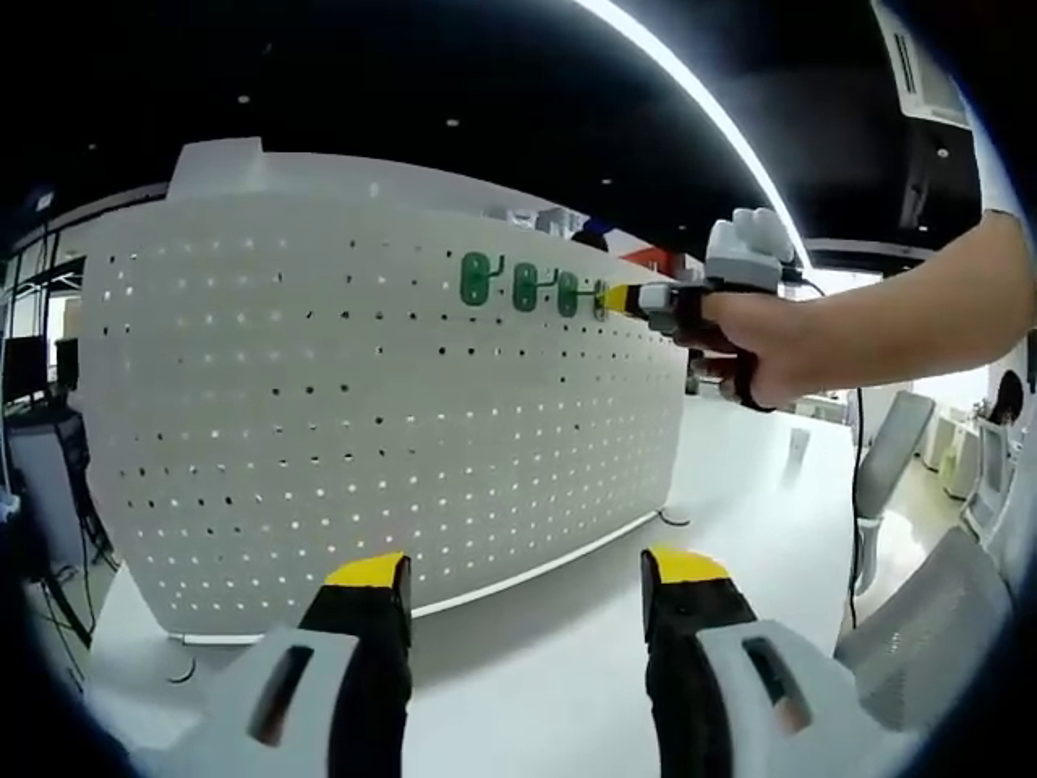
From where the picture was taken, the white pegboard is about 19 cm away.
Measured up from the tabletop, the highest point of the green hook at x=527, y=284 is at 33 cm.
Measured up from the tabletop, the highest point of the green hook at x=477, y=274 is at 34 cm.
